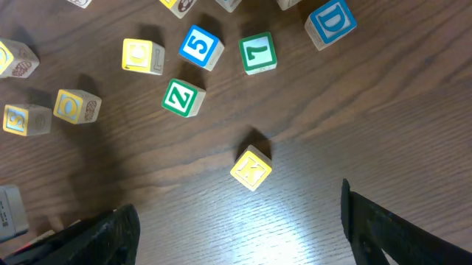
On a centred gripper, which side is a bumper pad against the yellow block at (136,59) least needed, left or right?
right
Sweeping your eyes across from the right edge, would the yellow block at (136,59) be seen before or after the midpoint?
after
